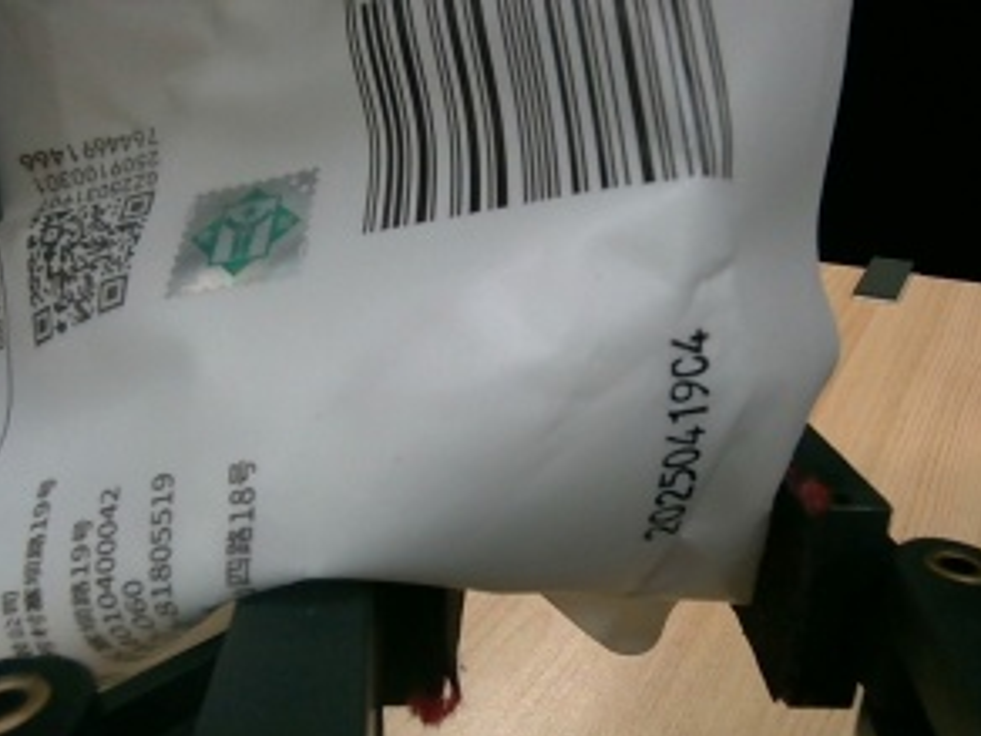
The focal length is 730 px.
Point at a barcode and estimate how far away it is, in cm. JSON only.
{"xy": [539, 99], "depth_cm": 6.3}
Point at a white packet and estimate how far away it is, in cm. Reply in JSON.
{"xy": [317, 344], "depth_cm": 6.6}
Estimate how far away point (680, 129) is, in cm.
6.1
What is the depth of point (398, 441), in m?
0.06
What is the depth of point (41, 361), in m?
0.07
